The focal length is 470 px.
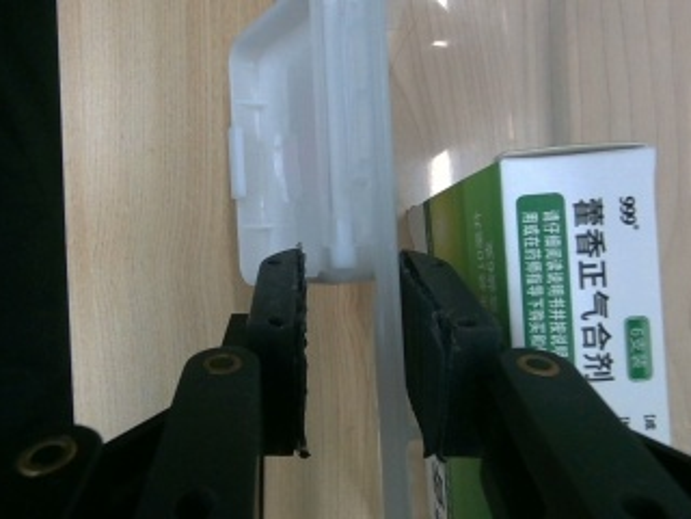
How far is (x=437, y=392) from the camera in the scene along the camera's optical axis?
77mm

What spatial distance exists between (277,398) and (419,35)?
158 mm

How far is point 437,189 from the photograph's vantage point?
0.18 meters

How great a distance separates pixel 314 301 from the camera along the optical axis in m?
0.18

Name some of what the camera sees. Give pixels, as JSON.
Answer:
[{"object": "white latch", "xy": [307, 141]}]

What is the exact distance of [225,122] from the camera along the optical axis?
180 millimetres

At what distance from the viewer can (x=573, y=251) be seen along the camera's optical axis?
90 millimetres

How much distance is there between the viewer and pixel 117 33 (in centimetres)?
17.8

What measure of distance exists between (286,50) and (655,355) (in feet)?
0.35

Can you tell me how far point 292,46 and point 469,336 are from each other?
8.7 centimetres

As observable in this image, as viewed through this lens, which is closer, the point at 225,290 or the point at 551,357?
the point at 551,357

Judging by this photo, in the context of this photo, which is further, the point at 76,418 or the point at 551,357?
the point at 76,418

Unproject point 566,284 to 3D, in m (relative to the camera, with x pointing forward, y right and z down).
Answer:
(0.090, 0.041, 0.005)

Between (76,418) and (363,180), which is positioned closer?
(363,180)

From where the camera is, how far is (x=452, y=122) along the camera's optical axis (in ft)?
0.60

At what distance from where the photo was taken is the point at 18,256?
0.22 metres

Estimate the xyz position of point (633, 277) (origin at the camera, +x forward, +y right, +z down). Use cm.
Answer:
(9.0, 5.3, 0.3)
